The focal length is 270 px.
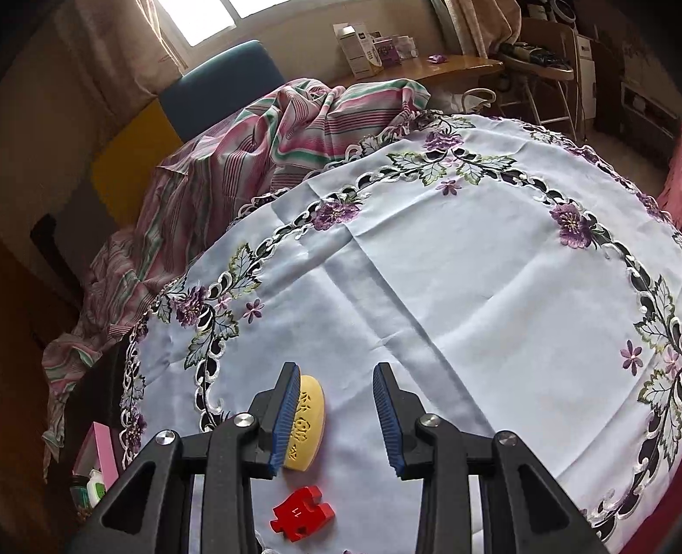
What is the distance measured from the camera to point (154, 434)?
22.1cm

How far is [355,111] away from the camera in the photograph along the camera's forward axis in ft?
1.266

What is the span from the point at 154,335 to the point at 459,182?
0.476 m

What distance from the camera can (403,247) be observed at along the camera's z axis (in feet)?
0.838

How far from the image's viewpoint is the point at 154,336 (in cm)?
32.8

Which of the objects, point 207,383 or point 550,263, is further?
point 207,383

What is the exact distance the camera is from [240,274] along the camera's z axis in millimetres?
329

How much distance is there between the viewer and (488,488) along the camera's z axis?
0.052m

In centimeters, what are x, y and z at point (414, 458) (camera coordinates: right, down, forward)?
(2.1, 5.2, 6.1)

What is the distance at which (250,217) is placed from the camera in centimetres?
38.2

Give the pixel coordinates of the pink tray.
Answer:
(104, 446)

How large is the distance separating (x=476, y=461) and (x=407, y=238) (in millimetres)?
226

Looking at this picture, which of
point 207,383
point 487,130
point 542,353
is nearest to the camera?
point 542,353

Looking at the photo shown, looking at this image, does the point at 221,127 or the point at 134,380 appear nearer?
the point at 134,380

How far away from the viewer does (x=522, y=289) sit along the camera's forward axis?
7.23 inches

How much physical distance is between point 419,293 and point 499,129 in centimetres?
33.8

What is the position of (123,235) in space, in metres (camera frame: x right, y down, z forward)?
(-0.698, -0.151, 0.641)

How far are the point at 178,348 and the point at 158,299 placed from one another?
5.99 inches
